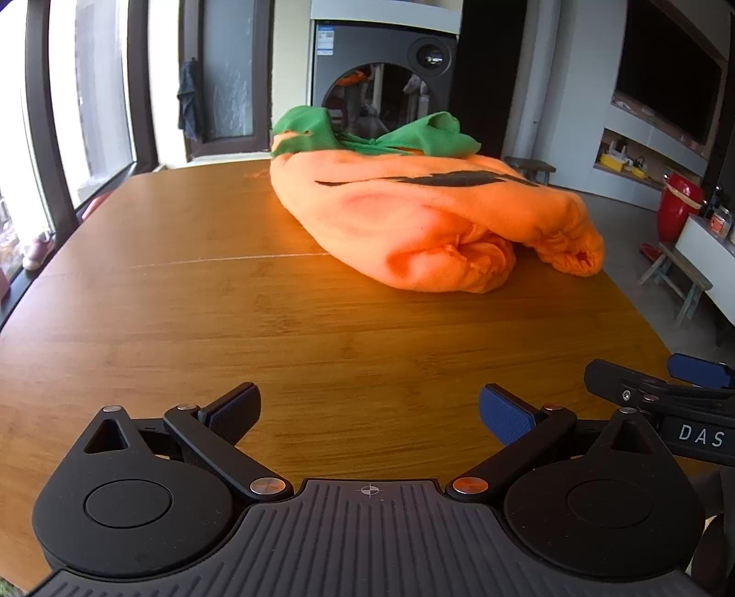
How much farther from the viewer is the wooden table @ [230, 322] than the point at [98, 429]? Answer in a sentence. Answer: The wooden table @ [230, 322] sits 14.1 centimetres further back.
need distance the point at [391, 18] to the wooden table @ [230, 322]
Answer in a sentence. Answer: I'd say 158.7 centimetres.
Depth of the orange fleece garment @ [423, 221] from the viewer? Tell me briefly. Answer: Approximately 22.3 centimetres.
